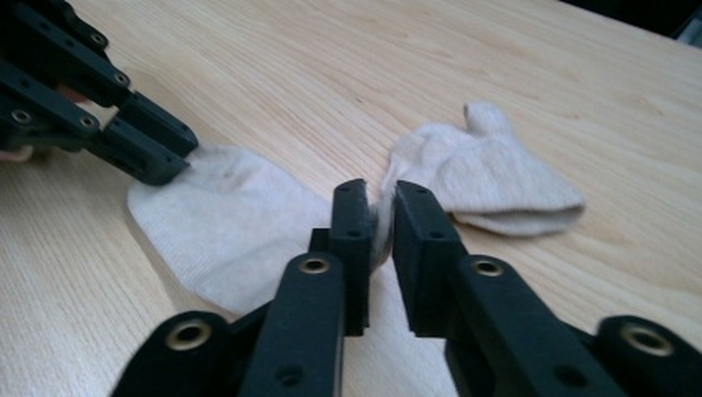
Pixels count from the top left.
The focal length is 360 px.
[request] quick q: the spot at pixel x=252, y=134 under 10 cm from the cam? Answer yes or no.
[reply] No
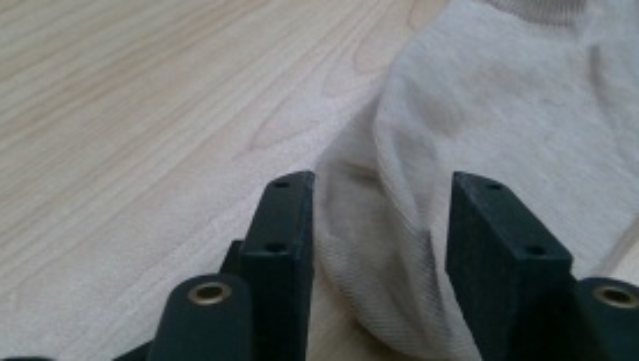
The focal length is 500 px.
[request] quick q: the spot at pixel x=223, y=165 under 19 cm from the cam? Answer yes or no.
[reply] Yes
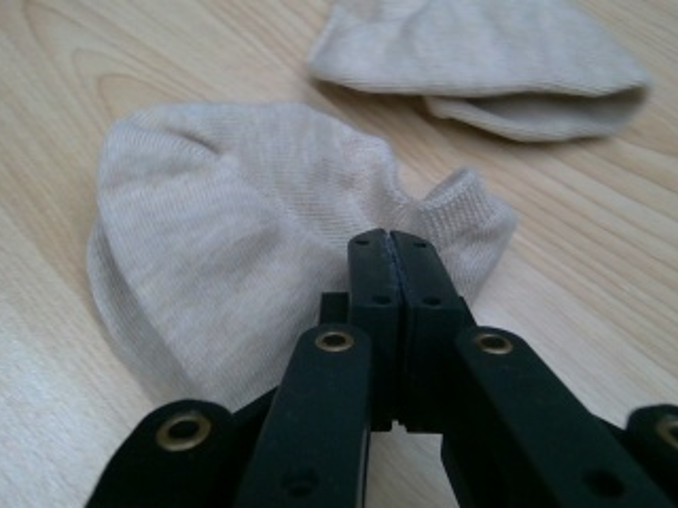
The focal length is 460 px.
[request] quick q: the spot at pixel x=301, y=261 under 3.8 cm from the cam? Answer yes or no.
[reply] No
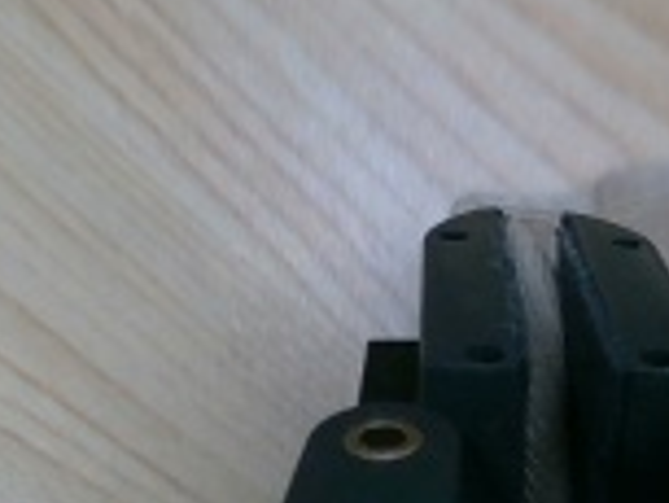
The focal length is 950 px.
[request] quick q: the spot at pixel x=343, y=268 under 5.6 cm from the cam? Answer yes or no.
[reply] No
